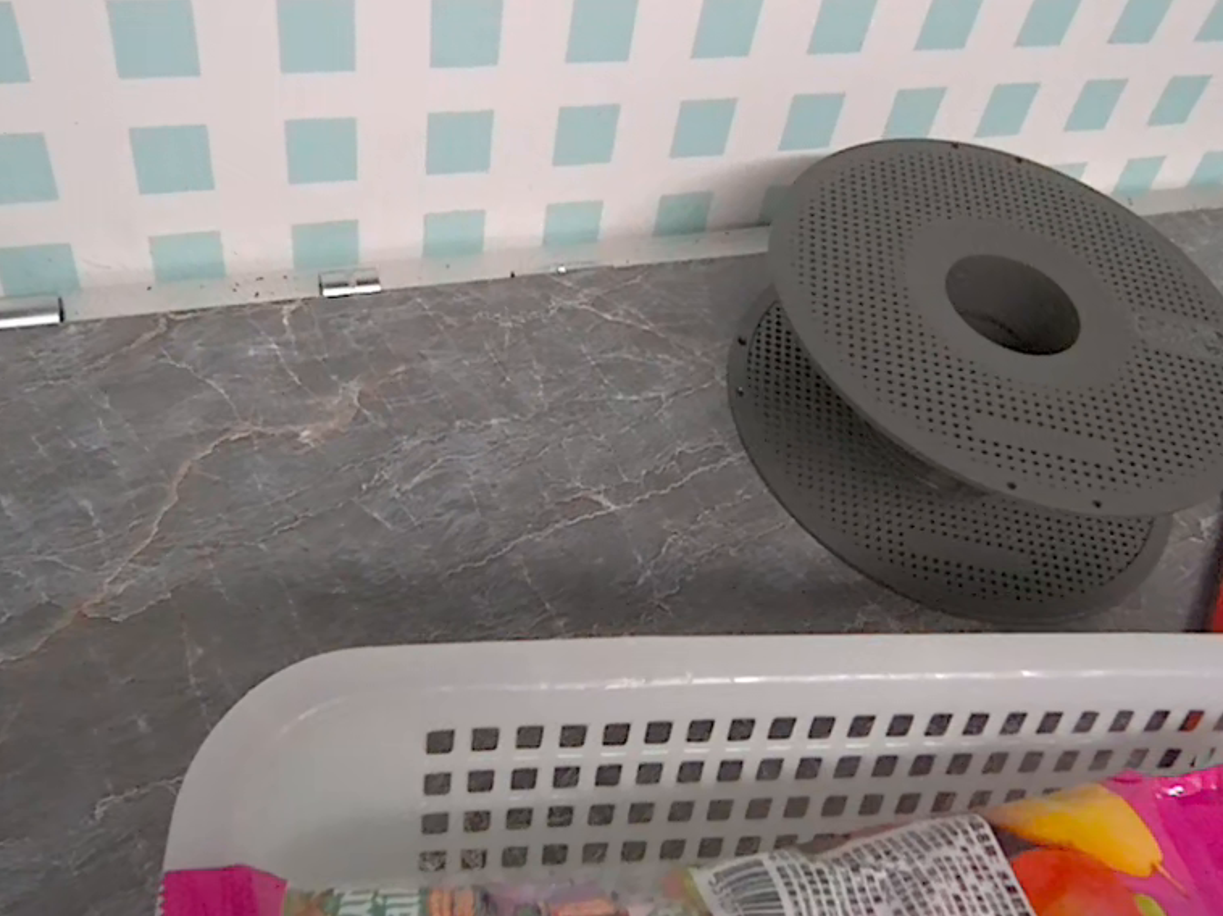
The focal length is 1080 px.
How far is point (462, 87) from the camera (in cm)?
46.8
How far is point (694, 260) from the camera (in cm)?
54.5
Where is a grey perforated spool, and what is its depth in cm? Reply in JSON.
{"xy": [1005, 562], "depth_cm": 42.8}
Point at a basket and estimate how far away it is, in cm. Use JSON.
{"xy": [554, 755], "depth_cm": 25.8}
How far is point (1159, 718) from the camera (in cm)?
28.5
